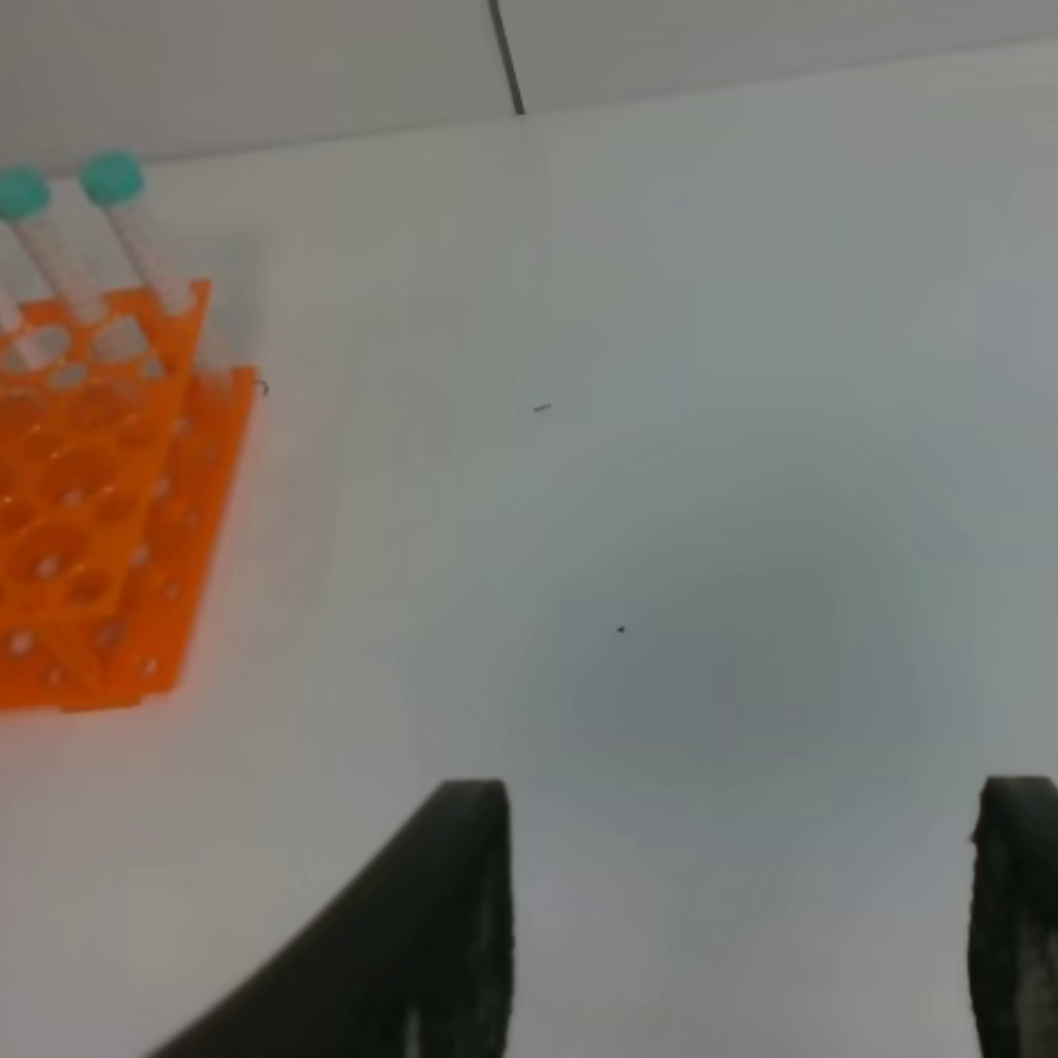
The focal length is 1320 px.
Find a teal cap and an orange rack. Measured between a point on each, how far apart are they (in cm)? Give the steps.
Teal cap: at (111, 177), depth ≈ 48.1 cm
Orange rack: at (111, 457), depth ≈ 47.7 cm
Gap across the image ≈ 10.0 cm
Depth gap = 48.1 - 47.7 = 0.4 cm
Straight-line distance = √(gap across the image² + depth gap²) = √(10.0² + 0.4²) = 10.0 cm
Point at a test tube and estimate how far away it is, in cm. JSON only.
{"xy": [23, 181], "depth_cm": 48.5}
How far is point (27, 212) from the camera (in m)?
0.484
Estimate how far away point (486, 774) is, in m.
0.432
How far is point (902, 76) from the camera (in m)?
0.661
